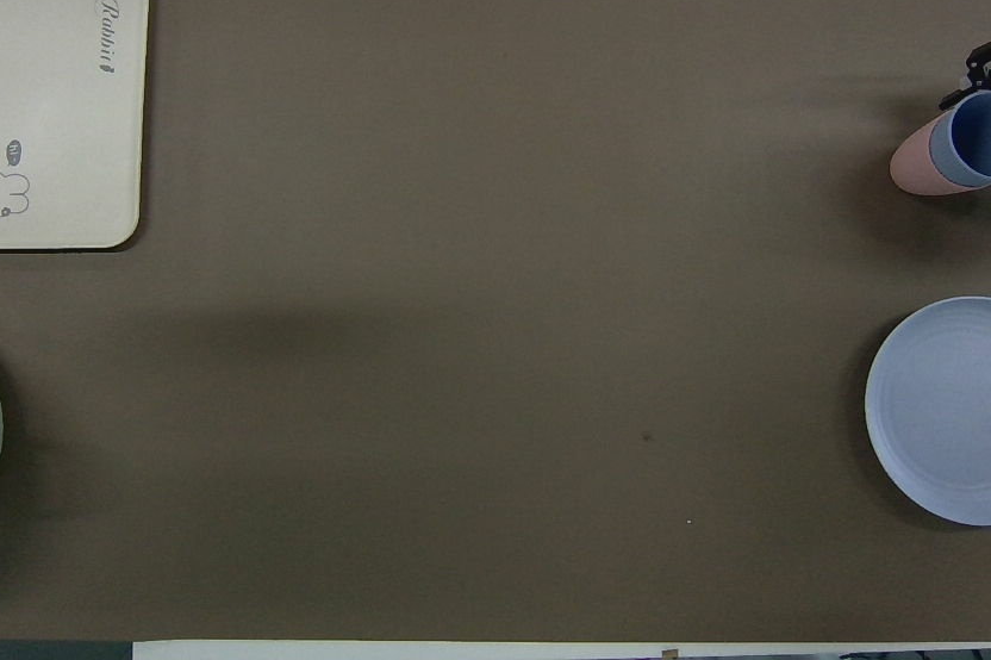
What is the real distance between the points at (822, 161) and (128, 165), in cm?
73.6
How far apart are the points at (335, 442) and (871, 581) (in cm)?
55.7
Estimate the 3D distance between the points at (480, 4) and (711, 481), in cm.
55.9
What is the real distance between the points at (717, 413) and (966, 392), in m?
0.254
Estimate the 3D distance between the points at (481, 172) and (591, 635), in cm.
48.2
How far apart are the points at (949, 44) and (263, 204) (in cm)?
75.7
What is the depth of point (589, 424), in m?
0.839
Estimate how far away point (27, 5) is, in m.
0.883
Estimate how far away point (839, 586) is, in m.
0.816
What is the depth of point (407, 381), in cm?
83.9
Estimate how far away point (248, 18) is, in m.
0.886
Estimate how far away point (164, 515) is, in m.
0.818
